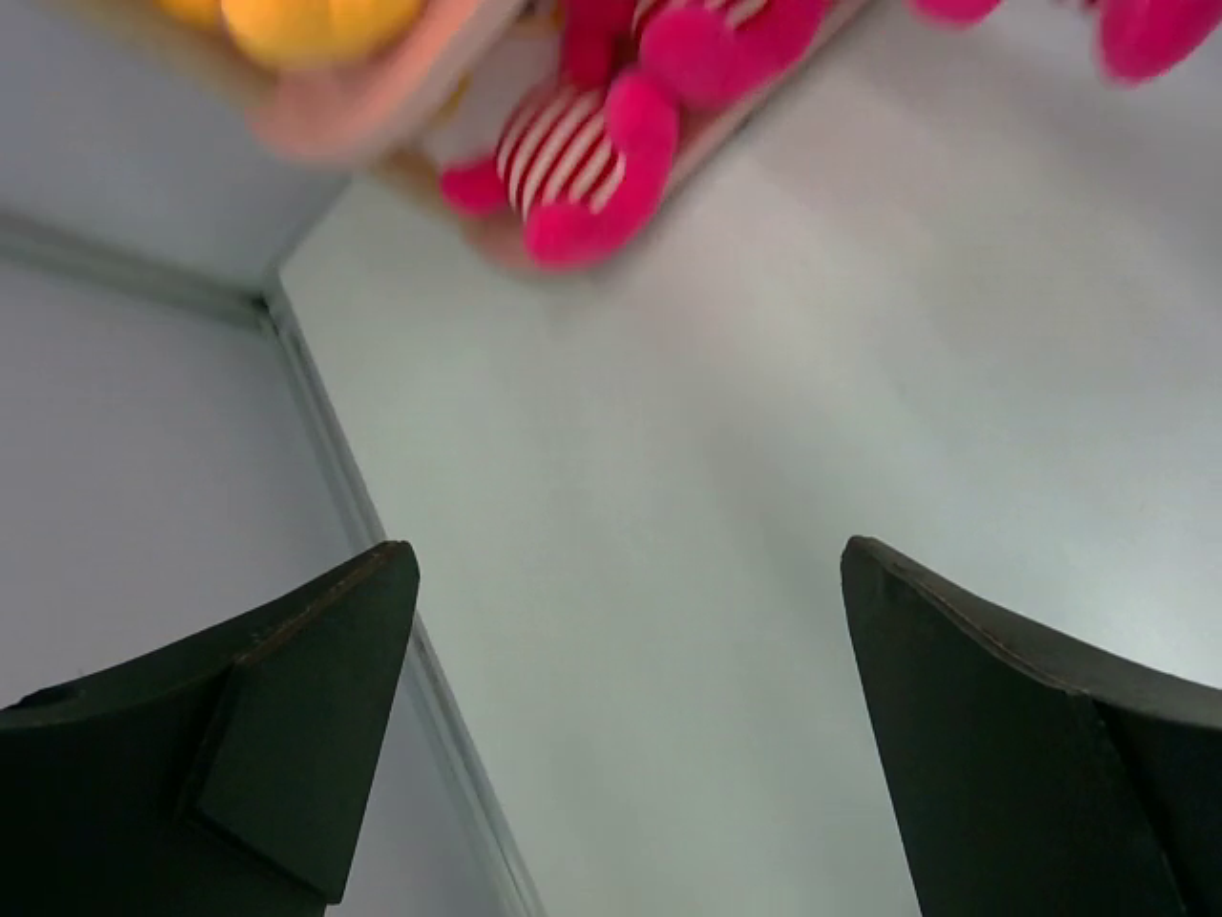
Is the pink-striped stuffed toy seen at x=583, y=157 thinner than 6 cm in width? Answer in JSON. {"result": false}
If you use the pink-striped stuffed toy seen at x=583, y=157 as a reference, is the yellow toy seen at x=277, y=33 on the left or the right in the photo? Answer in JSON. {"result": "left"}
